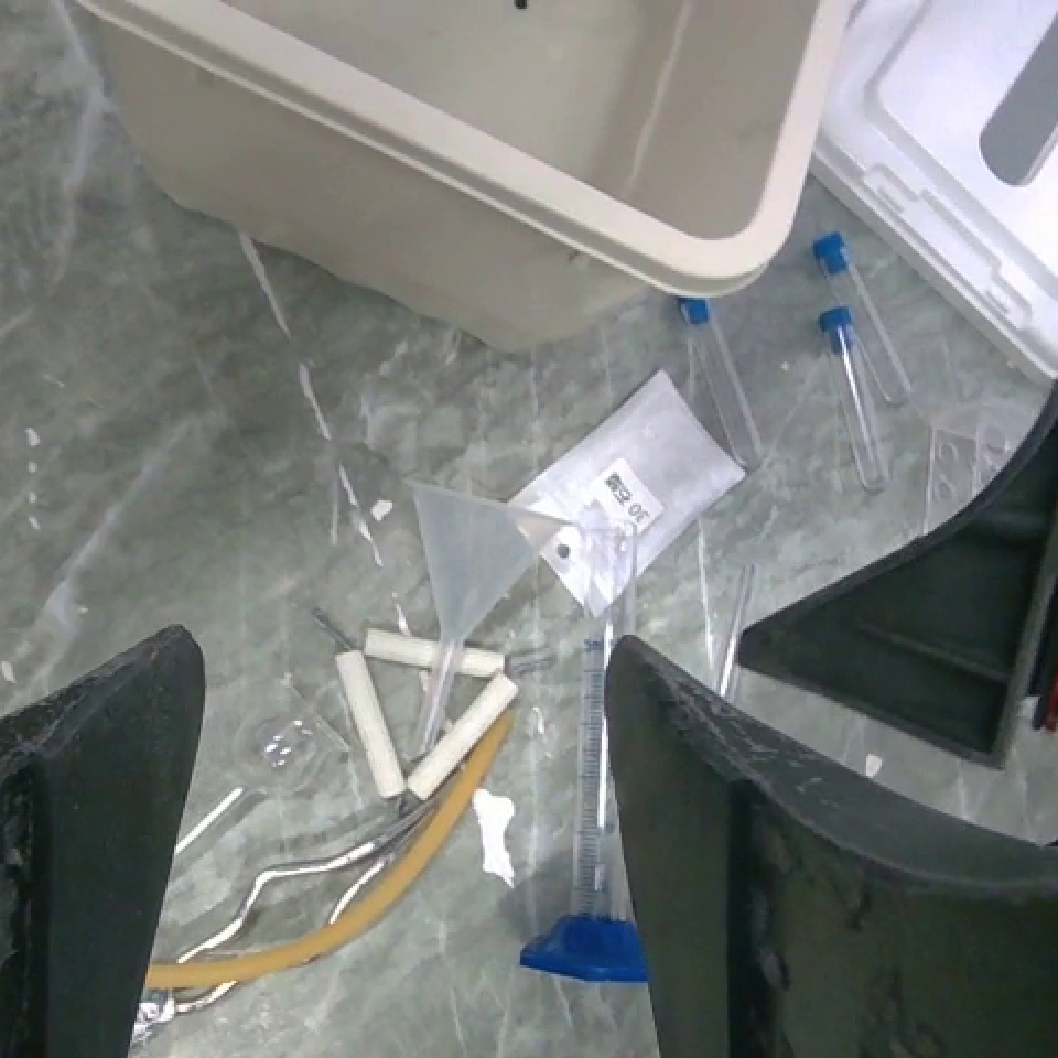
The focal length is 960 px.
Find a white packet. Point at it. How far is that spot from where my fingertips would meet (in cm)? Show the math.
Where the fingertips would meet: pixel (401, 647), depth ≈ 14.9 cm
White packet: pixel (646, 472), depth ≈ 40.2 cm
Ahead = object depth - fingertip depth = 40.2 - 14.9 = 25.3 cm
Right of the fingertips ≈ 9.3 cm
Down from the fingertips ≈ -4.4 cm
Straight-line distance = √(ahead² + right² + down²) = √(25.3² + 9.3² + (-4.4)²) = 27.3 cm
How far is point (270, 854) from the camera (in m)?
0.34
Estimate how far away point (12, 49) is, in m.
0.35
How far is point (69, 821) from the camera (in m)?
0.10
